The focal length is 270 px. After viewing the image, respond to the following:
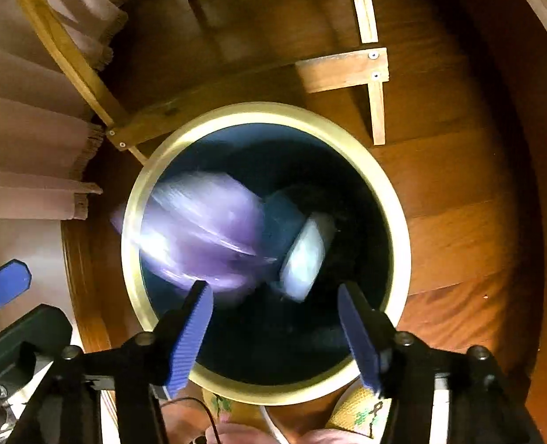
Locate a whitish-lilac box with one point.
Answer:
(305, 257)

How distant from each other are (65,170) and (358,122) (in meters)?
0.571

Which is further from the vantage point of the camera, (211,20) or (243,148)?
(211,20)

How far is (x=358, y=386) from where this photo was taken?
36.2 cm

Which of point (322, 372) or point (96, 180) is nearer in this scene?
point (322, 372)

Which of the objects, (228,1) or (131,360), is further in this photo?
(228,1)

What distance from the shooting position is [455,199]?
343 millimetres

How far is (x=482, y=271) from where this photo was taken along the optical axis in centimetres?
32.8

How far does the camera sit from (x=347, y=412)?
1.120 ft

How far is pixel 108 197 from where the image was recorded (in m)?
0.529

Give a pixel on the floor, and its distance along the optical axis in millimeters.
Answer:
(459, 199), 341 millimeters

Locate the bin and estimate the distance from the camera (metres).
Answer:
[397, 235], 0.153 metres

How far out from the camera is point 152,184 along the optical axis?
207mm

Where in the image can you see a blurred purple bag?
(203, 230)

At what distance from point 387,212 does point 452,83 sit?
0.372 meters

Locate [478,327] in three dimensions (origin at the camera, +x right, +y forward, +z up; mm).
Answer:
(341, 326, -181)

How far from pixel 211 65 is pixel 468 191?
0.531 metres

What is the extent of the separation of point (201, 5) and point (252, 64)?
28.2 cm

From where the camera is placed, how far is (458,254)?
341 mm

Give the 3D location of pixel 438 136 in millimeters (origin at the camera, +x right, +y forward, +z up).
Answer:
(259, 350, 134)

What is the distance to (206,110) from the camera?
30.9 cm
